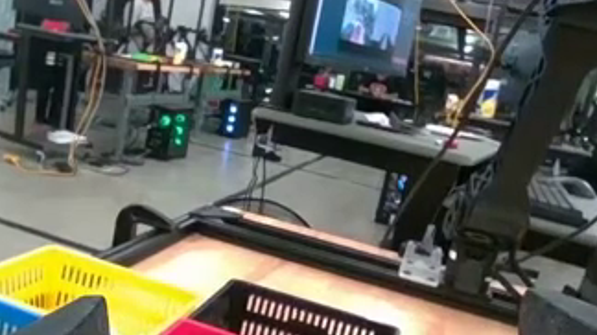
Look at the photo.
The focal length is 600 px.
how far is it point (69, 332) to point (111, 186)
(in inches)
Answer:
Around 143.8 in.
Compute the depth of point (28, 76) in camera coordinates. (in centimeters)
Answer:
I'd estimate 379.1 cm.
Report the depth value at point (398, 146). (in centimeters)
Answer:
Estimated at 115.0 cm.
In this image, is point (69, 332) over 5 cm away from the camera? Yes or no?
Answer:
yes
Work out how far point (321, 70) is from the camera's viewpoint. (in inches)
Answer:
Roughly 52.9 in from the viewpoint.
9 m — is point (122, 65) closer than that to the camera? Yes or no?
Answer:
yes
